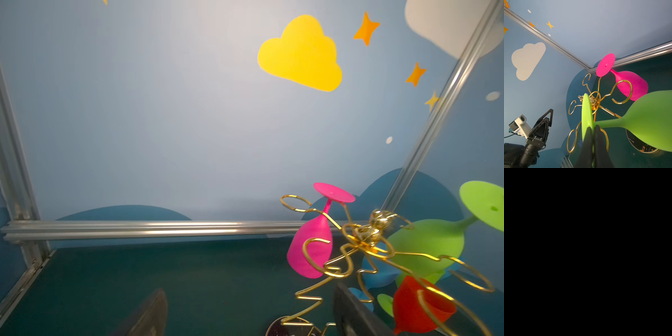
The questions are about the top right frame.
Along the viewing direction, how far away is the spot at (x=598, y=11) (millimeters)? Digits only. 402
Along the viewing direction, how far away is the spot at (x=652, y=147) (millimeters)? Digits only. 346
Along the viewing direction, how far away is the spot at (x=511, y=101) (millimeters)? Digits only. 659
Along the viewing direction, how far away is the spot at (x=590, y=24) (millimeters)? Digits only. 481
